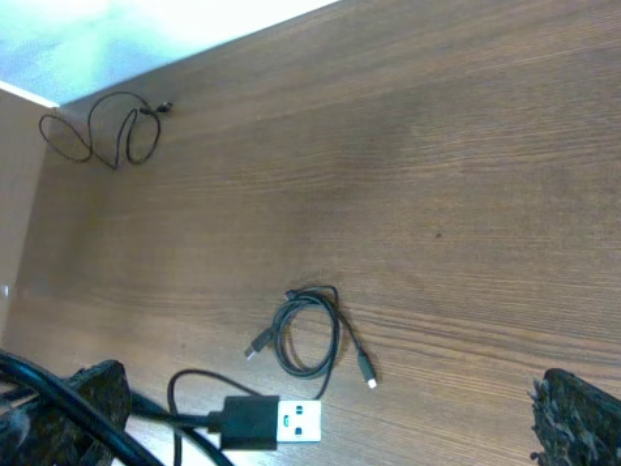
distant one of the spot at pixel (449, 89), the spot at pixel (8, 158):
spot at pixel (8, 158)
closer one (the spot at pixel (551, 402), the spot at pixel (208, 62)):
spot at pixel (551, 402)
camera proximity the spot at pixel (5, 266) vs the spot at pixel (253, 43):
spot at pixel (253, 43)
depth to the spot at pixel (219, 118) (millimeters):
636
